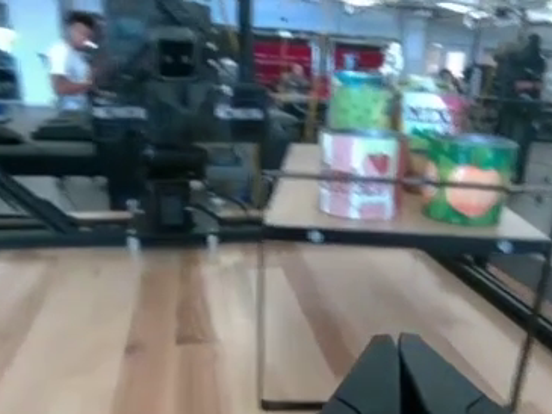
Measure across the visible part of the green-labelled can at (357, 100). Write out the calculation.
Actual size ≈ 6.7 cm
Endpoints: (330, 100), (392, 100)
Apparent size = 392 - 330 = 62 px
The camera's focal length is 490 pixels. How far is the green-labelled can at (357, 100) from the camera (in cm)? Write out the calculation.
Depth = focal length · actual size / apparent size = 490 · 6.7 / 62 = 53.0 cm
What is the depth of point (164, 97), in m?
0.524
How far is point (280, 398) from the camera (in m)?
0.390
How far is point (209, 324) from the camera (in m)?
0.494
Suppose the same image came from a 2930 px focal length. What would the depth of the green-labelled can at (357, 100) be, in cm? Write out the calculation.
Depth = focal length · actual size / apparent size = 2930 · 6.7 / 62 = 316.6 cm
